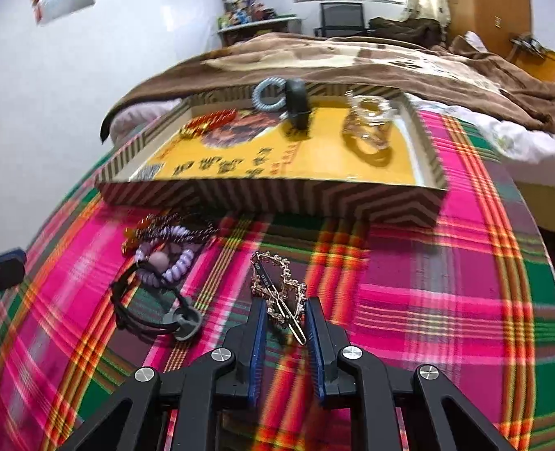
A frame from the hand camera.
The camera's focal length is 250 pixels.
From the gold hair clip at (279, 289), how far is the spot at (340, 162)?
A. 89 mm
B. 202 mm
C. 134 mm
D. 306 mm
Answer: C. 134 mm
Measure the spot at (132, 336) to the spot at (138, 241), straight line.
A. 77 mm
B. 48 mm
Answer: A. 77 mm
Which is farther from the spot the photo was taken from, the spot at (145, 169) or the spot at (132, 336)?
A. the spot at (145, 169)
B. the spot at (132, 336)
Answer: A. the spot at (145, 169)
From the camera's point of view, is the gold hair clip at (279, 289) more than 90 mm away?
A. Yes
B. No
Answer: A. Yes
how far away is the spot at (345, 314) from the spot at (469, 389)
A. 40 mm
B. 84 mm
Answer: B. 84 mm
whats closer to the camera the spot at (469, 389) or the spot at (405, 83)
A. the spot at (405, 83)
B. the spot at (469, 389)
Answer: B. the spot at (469, 389)
